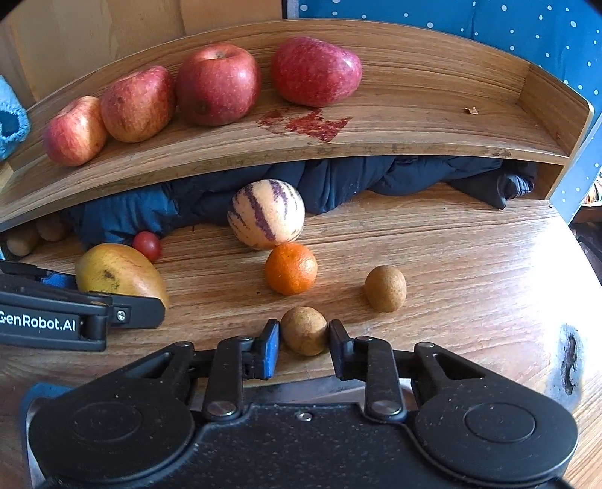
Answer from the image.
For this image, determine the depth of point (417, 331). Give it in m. 0.166 m
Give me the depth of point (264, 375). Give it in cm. 9.9 cm
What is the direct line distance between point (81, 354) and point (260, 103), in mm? 246 mm
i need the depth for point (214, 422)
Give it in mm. 51 mm
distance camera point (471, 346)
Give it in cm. 15.6 cm
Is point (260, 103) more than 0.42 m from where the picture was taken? no
